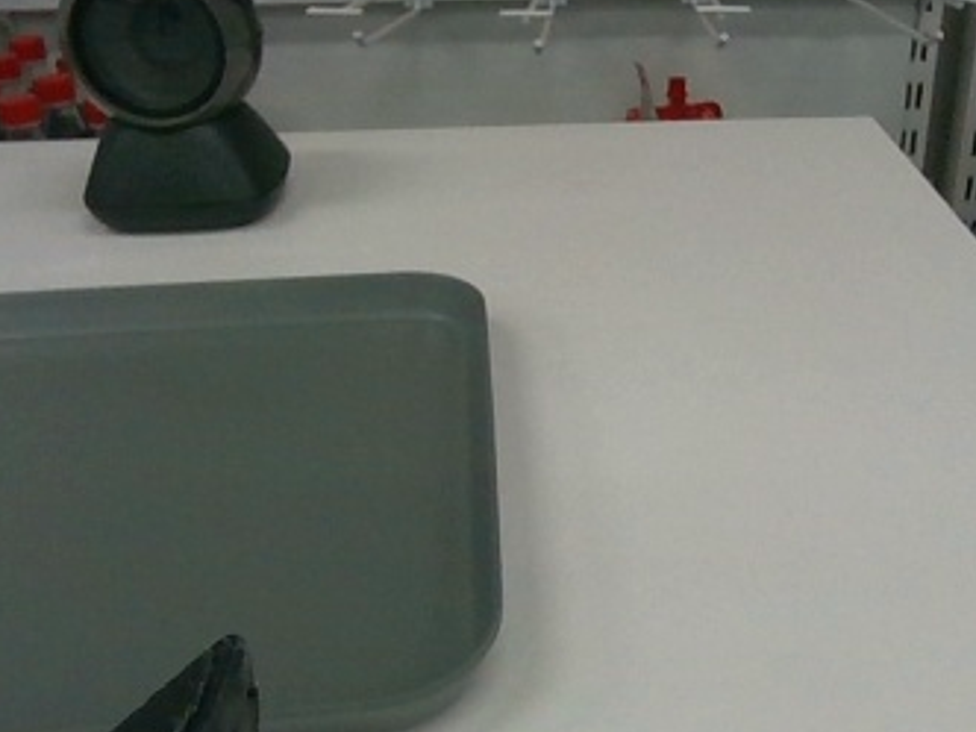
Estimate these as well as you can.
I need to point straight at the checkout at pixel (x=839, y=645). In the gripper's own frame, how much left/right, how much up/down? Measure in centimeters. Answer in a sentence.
Move the gripper 4.9 cm right and 16.1 cm down.
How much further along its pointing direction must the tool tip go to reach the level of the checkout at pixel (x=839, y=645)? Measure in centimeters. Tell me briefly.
Approx. 18.1 cm.
